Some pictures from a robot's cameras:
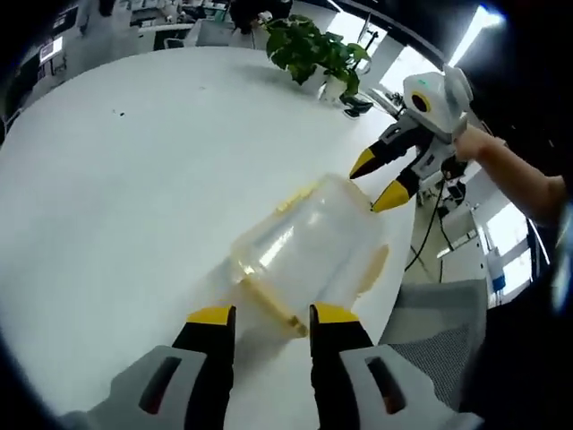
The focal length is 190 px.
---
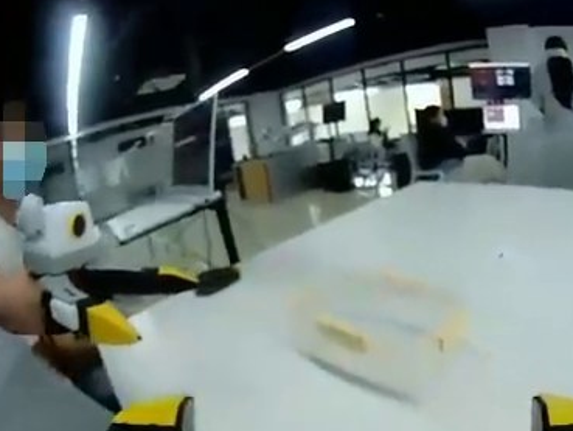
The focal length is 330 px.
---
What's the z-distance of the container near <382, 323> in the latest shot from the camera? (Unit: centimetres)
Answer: approximately 40.5 cm
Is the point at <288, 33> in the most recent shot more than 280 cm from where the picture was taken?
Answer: yes
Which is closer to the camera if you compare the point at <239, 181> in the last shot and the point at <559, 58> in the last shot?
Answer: the point at <559, 58> in the last shot
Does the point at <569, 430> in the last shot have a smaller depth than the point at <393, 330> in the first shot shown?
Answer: yes
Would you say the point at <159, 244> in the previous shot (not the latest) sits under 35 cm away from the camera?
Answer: yes
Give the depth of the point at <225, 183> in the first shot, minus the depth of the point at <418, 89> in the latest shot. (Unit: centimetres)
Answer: -474.6 cm
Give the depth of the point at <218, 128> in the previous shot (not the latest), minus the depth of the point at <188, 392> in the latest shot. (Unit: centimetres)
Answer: -4.9 cm
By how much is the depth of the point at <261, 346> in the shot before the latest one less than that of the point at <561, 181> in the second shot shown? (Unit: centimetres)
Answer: 135.2 cm
